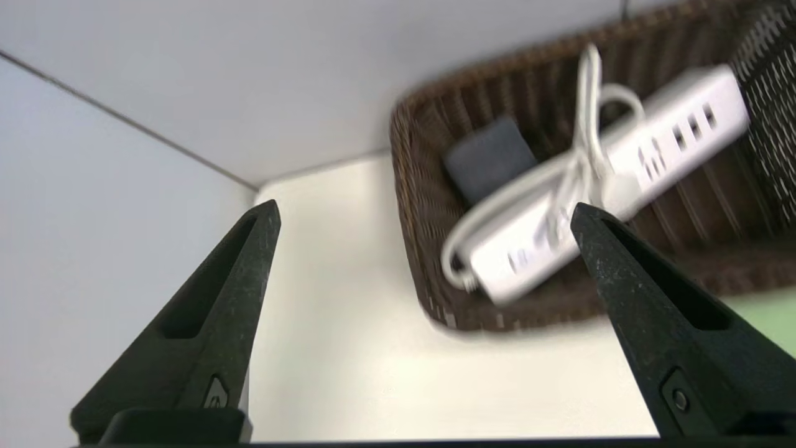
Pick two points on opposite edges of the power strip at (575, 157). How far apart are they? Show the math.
Physical size ≈ 25.3 cm
Opposite edges: (440, 260), (691, 70)
Size in the image = √((691 - 440)² + (260 - 70)²) = 315 px
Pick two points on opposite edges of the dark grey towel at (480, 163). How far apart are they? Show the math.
Physical size ≈ 6.7 cm
Opposite edges: (452, 182), (522, 137)
Size in the image = √((522 - 452)² + (182 - 137)²) = 83 px
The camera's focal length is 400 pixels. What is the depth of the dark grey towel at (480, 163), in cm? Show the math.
Distance = focal length · physical size / size in the image = 400 · 6.7 / 83 = 32.3 cm
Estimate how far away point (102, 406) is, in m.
0.06
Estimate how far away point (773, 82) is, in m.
0.29
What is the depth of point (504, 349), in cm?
35.0
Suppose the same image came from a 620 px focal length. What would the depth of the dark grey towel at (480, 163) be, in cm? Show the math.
Distance = focal length · physical size / size in the image = 620 · 6.7 / 83 = 50.0 cm
